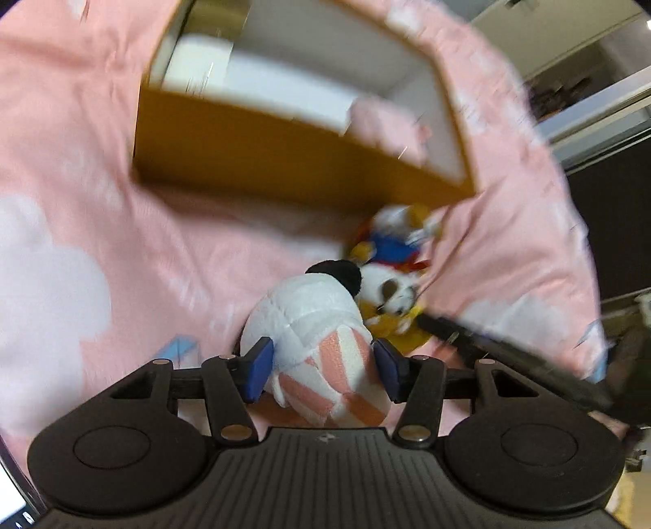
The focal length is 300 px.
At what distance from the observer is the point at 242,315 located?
206mm

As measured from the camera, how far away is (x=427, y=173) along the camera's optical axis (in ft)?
0.76

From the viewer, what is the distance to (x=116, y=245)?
5.90 inches

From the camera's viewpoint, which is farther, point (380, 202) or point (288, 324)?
point (380, 202)

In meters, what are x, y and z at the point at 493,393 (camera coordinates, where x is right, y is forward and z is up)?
(0.045, 0.072, -0.034)

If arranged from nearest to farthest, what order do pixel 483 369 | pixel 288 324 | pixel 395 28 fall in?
pixel 483 369 → pixel 288 324 → pixel 395 28

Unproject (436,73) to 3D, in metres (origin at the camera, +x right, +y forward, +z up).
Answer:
(0.132, 0.309, 0.252)

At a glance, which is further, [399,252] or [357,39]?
[357,39]

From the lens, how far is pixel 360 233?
0.870 feet

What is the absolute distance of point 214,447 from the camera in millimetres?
56

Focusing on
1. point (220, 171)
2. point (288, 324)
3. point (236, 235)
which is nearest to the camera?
point (288, 324)

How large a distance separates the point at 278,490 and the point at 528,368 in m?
0.16

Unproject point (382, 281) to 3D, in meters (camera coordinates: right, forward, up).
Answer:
(0.039, 0.235, -0.007)

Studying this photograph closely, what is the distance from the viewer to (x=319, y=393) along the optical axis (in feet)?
0.41

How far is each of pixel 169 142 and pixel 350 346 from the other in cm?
15.6

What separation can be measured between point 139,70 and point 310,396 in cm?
30.2

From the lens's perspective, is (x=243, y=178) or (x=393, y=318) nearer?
(x=243, y=178)

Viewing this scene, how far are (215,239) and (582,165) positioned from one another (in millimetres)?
2200

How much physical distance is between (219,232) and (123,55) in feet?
0.69

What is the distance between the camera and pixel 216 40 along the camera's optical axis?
21.8 cm

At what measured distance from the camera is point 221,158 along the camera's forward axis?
18.3cm

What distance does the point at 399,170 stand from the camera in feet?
0.74

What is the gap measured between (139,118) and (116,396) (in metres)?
0.14
